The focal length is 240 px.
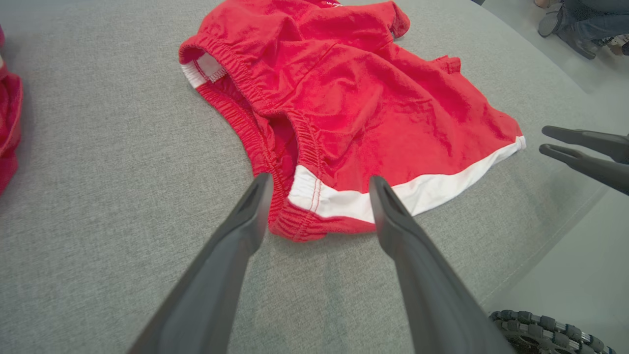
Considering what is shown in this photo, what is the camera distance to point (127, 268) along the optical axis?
14.1 cm

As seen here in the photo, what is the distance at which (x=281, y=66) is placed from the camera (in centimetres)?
22.3

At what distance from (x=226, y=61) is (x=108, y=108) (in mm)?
101

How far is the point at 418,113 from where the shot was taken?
237 millimetres

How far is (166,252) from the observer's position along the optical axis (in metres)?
0.149

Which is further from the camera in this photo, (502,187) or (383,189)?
(502,187)

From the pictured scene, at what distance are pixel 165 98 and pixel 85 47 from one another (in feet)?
0.341

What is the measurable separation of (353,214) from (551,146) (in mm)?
261

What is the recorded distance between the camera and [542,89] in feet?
1.245

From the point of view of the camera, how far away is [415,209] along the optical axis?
0.197 meters

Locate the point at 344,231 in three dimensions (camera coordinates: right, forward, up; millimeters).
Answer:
(20, 153, -39)

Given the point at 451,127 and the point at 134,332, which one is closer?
the point at 134,332

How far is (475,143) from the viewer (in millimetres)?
236

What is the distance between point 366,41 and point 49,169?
0.289m

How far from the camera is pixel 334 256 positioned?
0.174m

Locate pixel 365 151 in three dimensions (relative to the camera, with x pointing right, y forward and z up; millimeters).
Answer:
(46, 213, 16)

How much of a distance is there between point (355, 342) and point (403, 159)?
5.81 inches

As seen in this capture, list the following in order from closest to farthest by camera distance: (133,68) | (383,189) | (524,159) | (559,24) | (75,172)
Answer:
(383,189), (75,172), (133,68), (524,159), (559,24)

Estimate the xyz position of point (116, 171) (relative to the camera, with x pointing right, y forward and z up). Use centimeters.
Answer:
(-13.6, 16.4, -0.2)

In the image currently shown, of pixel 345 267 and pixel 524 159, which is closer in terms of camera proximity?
pixel 345 267

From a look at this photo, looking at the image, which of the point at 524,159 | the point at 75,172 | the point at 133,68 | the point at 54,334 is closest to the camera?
the point at 54,334

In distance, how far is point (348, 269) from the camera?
0.173 metres

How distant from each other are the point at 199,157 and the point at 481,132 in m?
0.265
